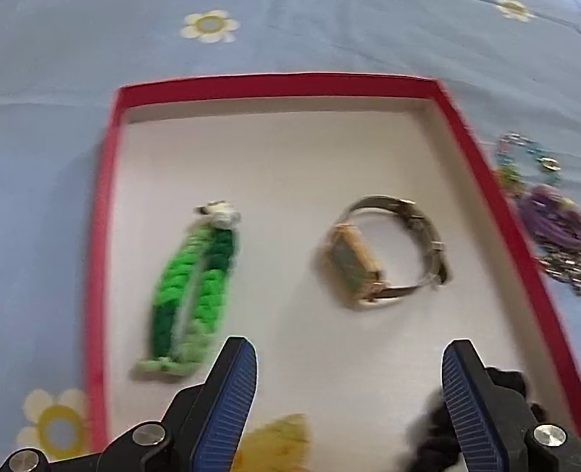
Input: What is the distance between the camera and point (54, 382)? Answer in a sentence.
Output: The range from the camera to point (54, 382) is 7.2 inches.
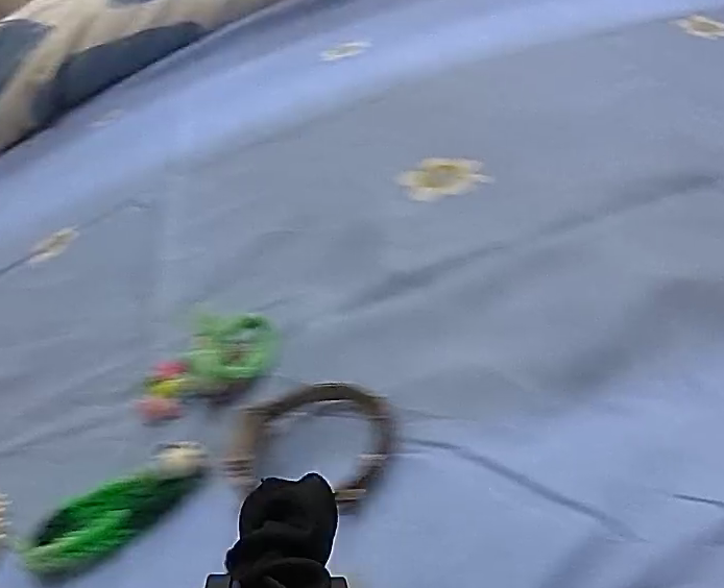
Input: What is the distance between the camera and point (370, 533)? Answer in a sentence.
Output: The range from the camera to point (370, 533) is 8.5 inches.
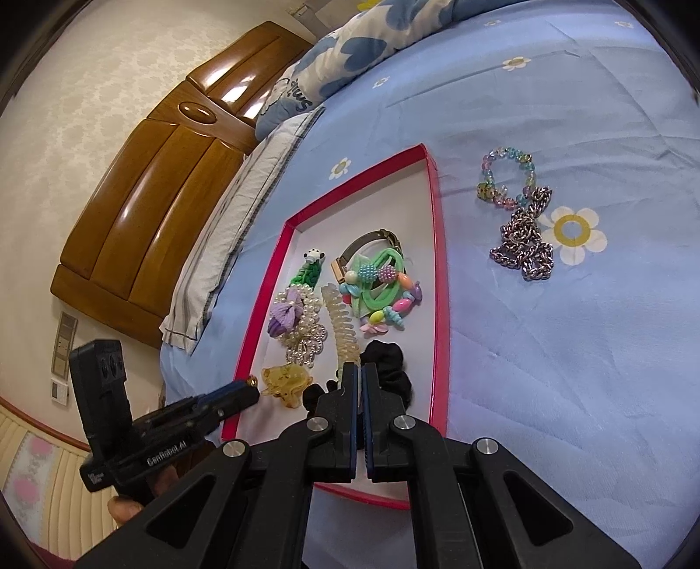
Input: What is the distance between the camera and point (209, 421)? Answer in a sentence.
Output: The range from the camera to point (209, 421) is 6.4 inches.
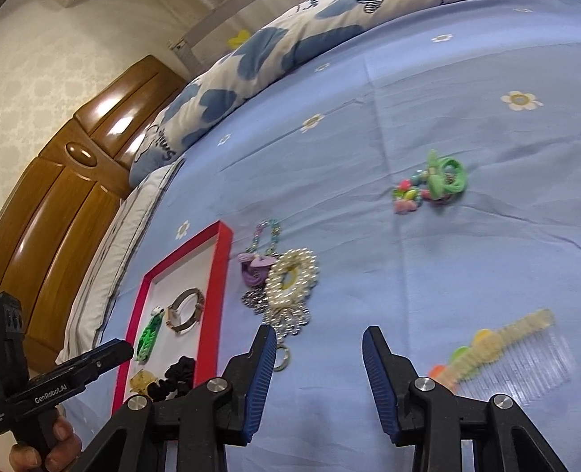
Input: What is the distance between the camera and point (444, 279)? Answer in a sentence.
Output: The range from the camera to point (444, 279) is 6.7 inches.
